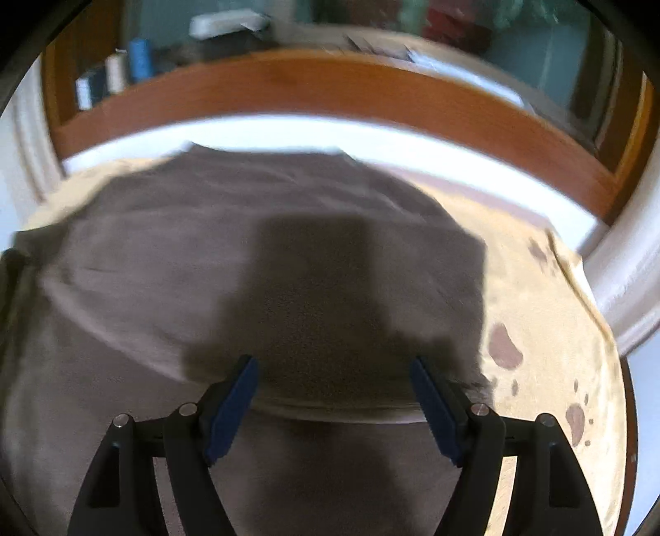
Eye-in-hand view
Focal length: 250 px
> How far off is point (385, 476) from whoever took this picture? No need to be exact. Don't use digits.
twelve centimetres
> Please compare point (210, 421) and point (338, 188) and say which is nearer to the camera.
point (210, 421)
> farther from camera: point (500, 201) than point (403, 360)?
yes
> How far from point (403, 360) is point (500, 201)? No need to be exact. Don't use digits.
thirty-four centimetres
